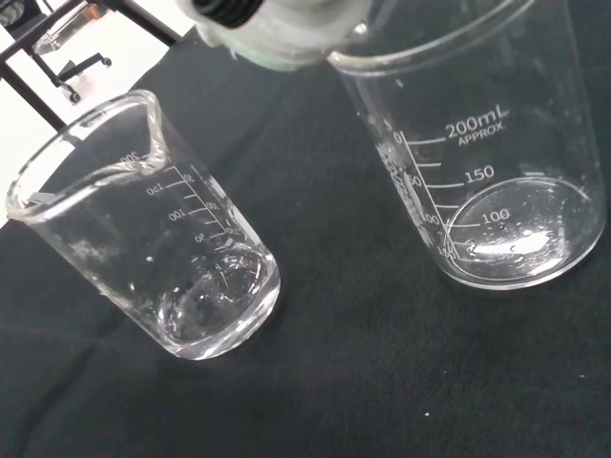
**Question:** The surface at (405, 402) or the surface at (180, 54), which one's closer?
**Answer:** the surface at (405, 402)

**Question:** Does the surface at (234, 375) appear deeper in the image than the surface at (70, 240)?
**Answer:** yes

**Question:** Distance from camera to the surface at (286, 374): does it exceed 0.5 meters?
**Answer:** no

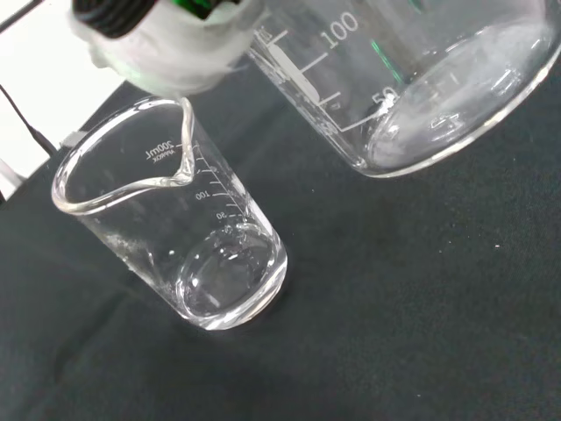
**Question:** The surface at (31, 24) or the surface at (352, 377), which one's closer?
**Answer:** the surface at (352, 377)

**Question:** Does the surface at (139, 228) appear deeper in the image than the surface at (280, 130)?
**Answer:** no

**Question:** Distance from camera to the surface at (430, 282): does it exceed 0.4 meters?
**Answer:** no

